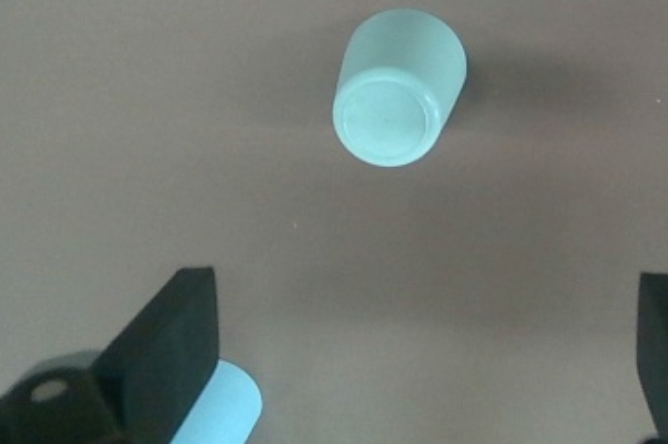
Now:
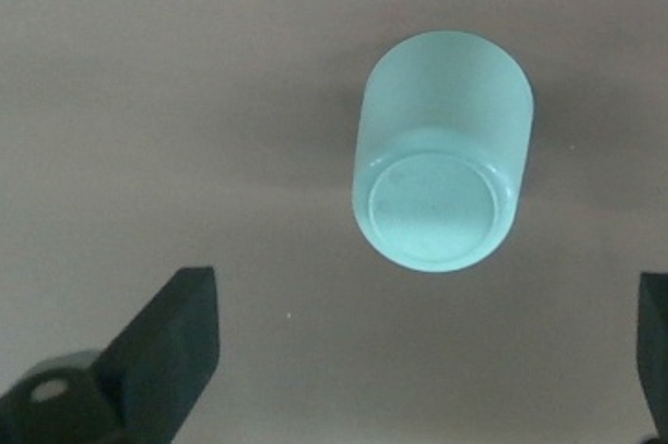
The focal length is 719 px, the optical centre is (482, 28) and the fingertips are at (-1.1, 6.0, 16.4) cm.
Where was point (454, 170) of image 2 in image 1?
[400, 96]
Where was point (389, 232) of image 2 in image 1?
[357, 137]
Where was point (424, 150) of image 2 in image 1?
[380, 82]
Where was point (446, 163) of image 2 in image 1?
[395, 91]
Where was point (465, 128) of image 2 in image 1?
[408, 68]
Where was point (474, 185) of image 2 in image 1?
[413, 106]
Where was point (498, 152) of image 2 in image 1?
[431, 85]
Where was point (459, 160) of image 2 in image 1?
[404, 89]
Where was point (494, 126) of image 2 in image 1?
[431, 68]
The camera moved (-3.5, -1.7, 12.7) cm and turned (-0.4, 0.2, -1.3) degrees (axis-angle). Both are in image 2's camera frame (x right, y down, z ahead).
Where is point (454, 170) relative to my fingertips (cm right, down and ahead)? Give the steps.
Match in image 1: (400, 96)
Lens distortion: small
Without the rotation = (400, 96) rotated by (0.4, -0.2, 1.3) degrees = (396, 89)
Parallax in y = 89 - 170 = -81 px
Pixels from centre = 89 - 28 = 61 px
Depth = (focal length * move down - pixels from centre * move ahead) / parallax = (719 * (-1.7) - 61 * 12.7) / (-81) = (-1222.3 - 774.7) / (-81) = -1997 / (-81) = 24.7 cm
Right of the camera = (x - centre x) * depth / focal length = (454 - 482) * 24.7 / 719 = -1.0 cm
Down from the camera = (y - centre y) * depth / focal length = (170 - 28) * 24.7 / 719 = 4.9 cm
Offset = (right, down, depth) - fingertips = (-1.0, 4.9, 24.7) - (-1.1, 6.0, 16.4) = (0.1, -1.1, 8.3) cm
Is that point where the fingertips would close? no
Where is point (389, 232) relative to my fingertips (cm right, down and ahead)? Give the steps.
Match in image 1: (357, 137)
Lens distortion: small
Without the rotation = (357, 137) rotated by (0.4, -0.2, 1.3) degrees = (352, 129)
Parallax in y = 129 - 232 = -103 px
Pixels from centre = 129 - 28 = 101 px
Depth = (focal length * move down - pixels from centre * move ahead) / parallax = (719 * (-1.7) - 101 * 12.7) / (-103) = (-1222.3 - 1282.7) / (-103) = -2505 / (-103) = 24.3 cm
Right of the camera = (x - centre x) * depth / focal length = (389 - 482) * 24.3 / 719 = -3.1 cm
Down from the camera = (y - centre y) * depth / focal length = (232 - 28) * 24.3 / 719 = 6.9 cm
Offset = (right, down, depth) - fingertips = (-3.1, 6.9, 24.3) - (-1.1, 6.0, 16.4) = (-2.0, 0.9, 7.9) cm
Is that point where the fingertips would close? no
